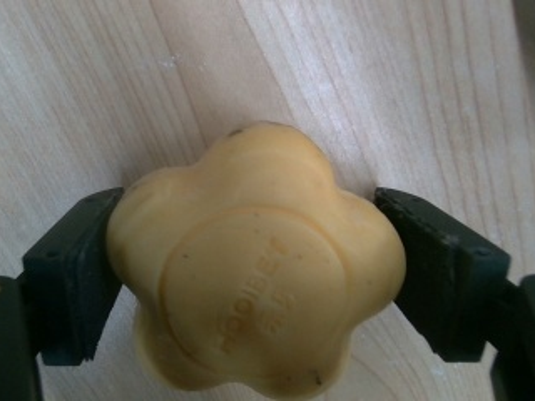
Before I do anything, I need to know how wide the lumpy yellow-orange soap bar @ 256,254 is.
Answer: Probably around 53mm.
